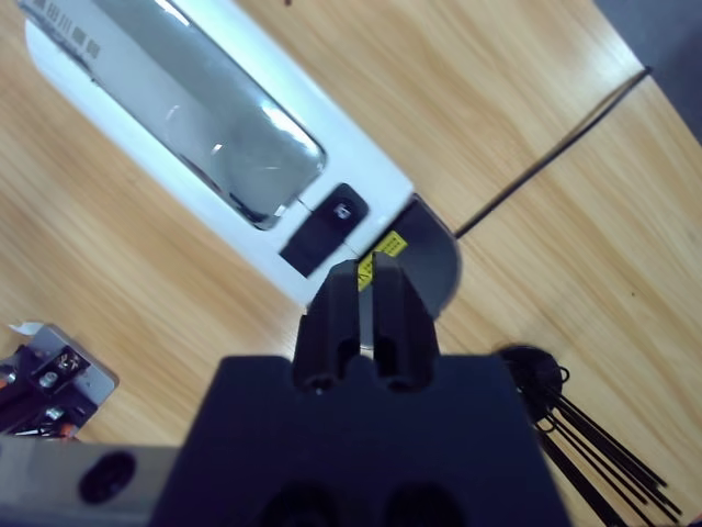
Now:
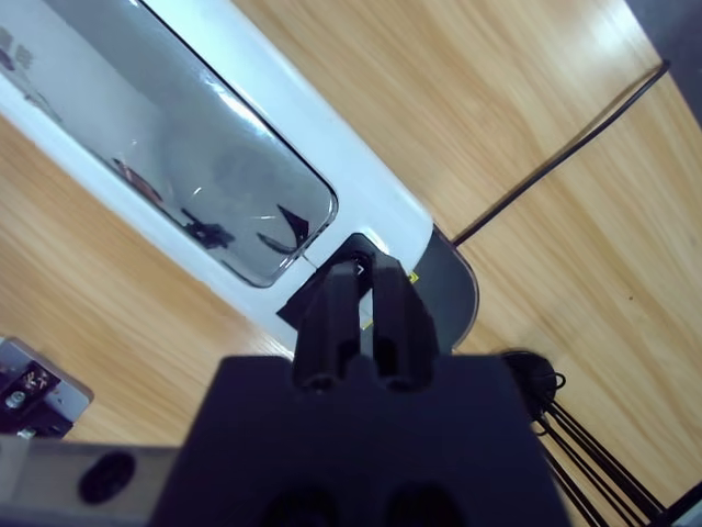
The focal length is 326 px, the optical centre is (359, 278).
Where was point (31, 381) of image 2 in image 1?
[64, 363]
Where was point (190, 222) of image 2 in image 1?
[212, 178]
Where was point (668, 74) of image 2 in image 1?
[651, 78]
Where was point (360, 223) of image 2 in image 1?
[346, 177]
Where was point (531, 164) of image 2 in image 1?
[523, 164]
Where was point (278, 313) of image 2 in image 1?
[279, 253]
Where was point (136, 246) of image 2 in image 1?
[165, 241]
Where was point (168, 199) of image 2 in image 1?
[196, 155]
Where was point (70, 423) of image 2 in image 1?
[95, 406]
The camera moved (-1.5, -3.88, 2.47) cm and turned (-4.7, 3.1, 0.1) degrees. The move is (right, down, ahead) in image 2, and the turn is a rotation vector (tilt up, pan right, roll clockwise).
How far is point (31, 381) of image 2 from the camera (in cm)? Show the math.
Match in image 1: (64, 363)
Lens distortion: too large to triangulate
Estimated depth ~ 32.4 cm
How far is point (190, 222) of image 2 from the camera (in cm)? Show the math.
Match in image 1: (212, 178)
Lens distortion: small
With the camera's turn undone = (212, 178) rotated by (4.7, -3.1, -0.1) degrees = (185, 145)
Parallax in y = 145 - 222 = -77 px
Pixels from centre = 145 - 278 = -133 px
Depth = (focal length * move down - pixels from centre * move ahead) / parallax = (326 * (-3.88) - (-133) * 2.47) / (-77) = (-1264.88 - (-328.51)) / (-77) = -936.37 / (-77) = 12.2 cm
